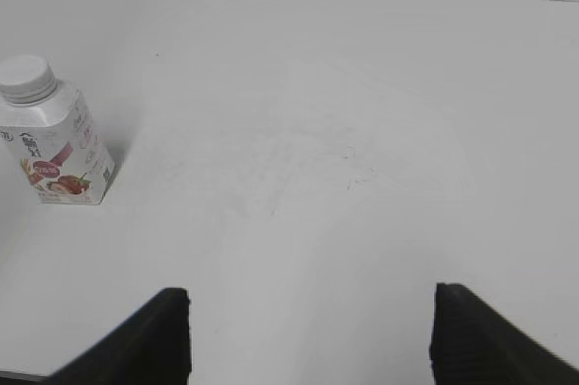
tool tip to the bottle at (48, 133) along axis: 11 inches.
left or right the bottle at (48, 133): Left.
